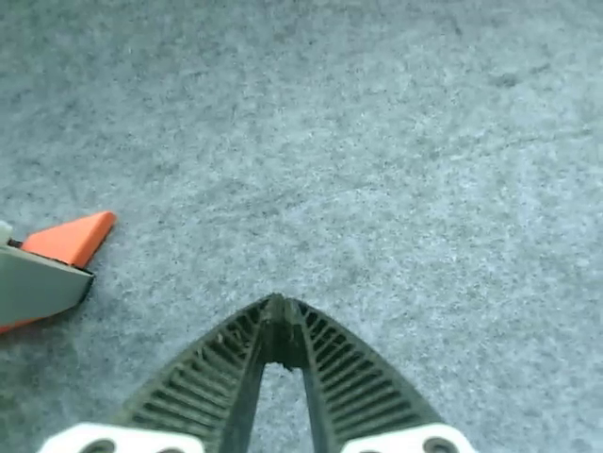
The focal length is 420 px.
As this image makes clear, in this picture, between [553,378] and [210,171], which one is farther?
[210,171]

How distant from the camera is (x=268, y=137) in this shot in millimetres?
206

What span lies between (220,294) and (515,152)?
5.82 inches

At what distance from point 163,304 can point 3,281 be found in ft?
0.191

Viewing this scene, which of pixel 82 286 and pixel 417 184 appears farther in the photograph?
pixel 417 184

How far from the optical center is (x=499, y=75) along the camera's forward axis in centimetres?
21.5

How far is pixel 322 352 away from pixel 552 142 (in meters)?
0.162

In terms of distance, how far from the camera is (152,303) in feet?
0.579

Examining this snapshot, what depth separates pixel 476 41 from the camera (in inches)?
8.83

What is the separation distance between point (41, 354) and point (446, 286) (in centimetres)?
16.5

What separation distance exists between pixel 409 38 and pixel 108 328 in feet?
0.663

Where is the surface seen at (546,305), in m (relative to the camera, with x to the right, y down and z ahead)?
(0.093, 0.031, 0.170)

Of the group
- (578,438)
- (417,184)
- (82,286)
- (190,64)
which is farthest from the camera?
(190,64)

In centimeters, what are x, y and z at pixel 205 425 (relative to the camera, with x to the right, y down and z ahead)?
(-2.0, 3.7, 8.0)

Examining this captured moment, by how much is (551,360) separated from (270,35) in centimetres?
20.4

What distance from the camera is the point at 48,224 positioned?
192 millimetres

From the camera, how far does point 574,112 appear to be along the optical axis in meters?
0.205

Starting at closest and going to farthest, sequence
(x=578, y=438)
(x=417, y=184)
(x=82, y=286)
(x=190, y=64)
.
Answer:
(x=578, y=438) < (x=82, y=286) < (x=417, y=184) < (x=190, y=64)

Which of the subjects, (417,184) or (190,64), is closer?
(417,184)

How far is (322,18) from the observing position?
0.235 m

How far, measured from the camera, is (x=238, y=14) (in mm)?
238

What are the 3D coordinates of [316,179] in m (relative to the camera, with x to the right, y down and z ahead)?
(0.002, -0.022, 0.196)

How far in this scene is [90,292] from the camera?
17.9 centimetres
